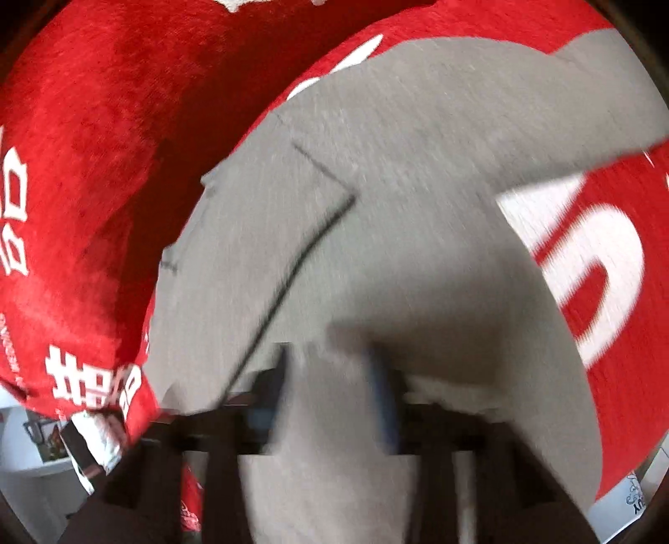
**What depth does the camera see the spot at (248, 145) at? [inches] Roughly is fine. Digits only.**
9

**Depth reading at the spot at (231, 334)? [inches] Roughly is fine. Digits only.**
8

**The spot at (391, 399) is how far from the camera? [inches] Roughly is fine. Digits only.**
3

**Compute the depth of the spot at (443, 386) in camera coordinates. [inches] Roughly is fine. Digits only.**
4

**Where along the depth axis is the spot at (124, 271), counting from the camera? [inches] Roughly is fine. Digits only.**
11

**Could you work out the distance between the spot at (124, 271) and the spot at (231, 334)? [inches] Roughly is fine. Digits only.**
9

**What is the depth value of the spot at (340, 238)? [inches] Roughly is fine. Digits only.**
6

